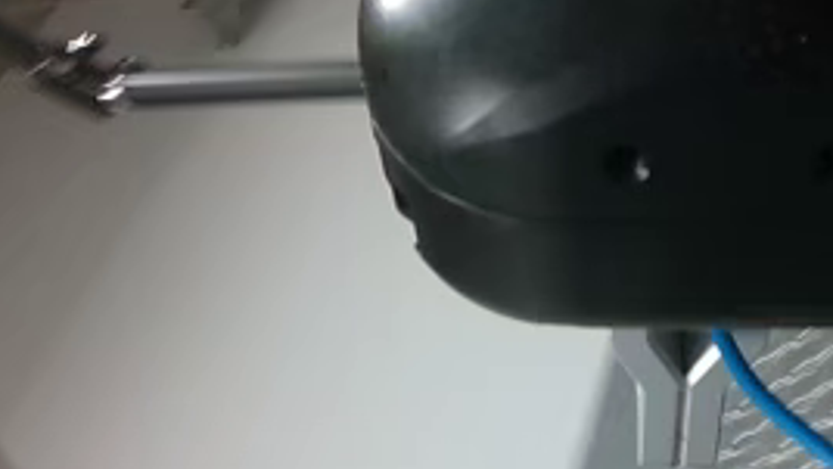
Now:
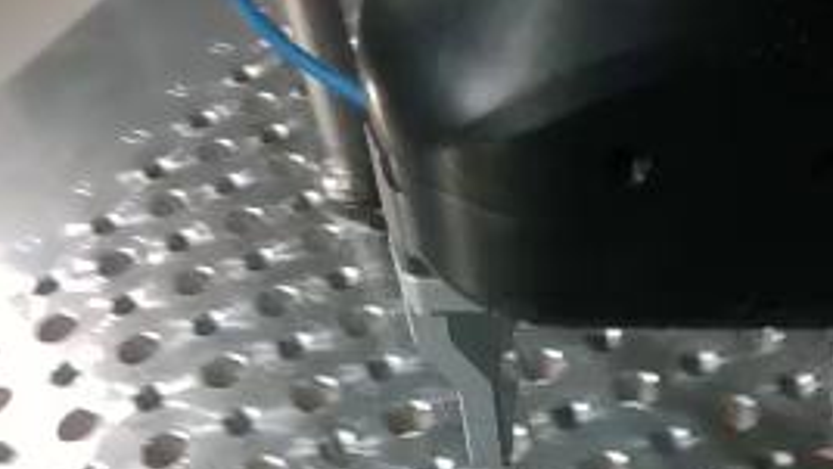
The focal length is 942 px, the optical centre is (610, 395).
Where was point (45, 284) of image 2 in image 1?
out of view
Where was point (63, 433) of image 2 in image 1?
out of view
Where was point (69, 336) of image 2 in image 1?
out of view
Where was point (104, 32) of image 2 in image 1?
out of view
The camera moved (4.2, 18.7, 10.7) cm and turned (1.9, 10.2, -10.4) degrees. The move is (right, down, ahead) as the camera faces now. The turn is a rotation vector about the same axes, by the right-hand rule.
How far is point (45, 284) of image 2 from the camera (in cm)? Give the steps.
In image 1: out of view, so can't triangulate
Depth by eye ≈ 20.7 cm
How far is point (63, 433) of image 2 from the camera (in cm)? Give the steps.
In image 1: out of view, so can't triangulate
Depth by eye ≈ 18.2 cm
